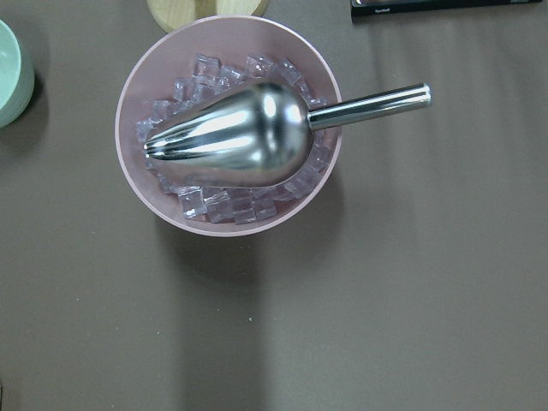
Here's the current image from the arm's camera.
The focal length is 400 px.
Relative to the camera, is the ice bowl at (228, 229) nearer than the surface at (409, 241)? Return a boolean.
True
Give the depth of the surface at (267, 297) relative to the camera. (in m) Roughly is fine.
It's 0.41 m away.
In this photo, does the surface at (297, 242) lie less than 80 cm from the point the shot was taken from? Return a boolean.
True
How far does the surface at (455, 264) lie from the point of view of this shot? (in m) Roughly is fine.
I'd say 0.40 m.
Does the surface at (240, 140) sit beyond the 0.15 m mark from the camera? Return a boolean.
True
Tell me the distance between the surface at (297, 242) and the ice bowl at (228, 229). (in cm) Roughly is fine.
About 10 cm apart.
